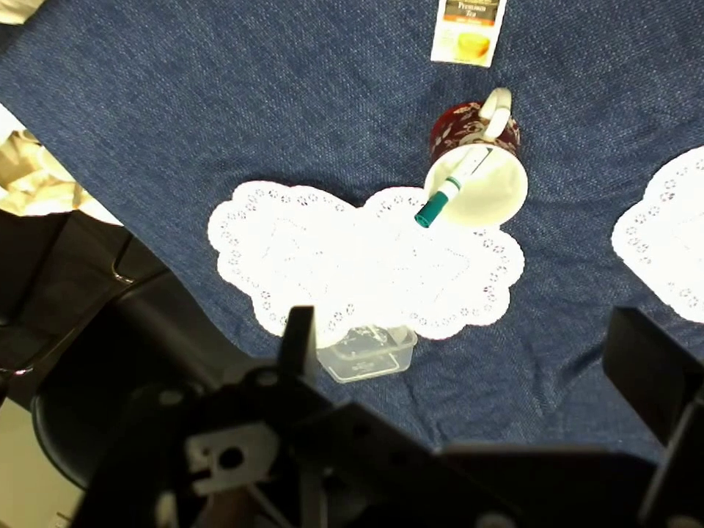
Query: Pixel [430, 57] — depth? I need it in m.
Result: Depth: 0.511 meters.
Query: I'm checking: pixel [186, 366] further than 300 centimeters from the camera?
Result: No.
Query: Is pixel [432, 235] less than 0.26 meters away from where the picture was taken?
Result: No.
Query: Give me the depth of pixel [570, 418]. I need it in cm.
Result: Roughly 84.1 centimeters.
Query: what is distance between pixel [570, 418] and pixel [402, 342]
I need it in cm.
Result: Just about 31.6 centimeters.
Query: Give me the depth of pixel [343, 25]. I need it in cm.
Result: It's about 50.3 centimeters away.
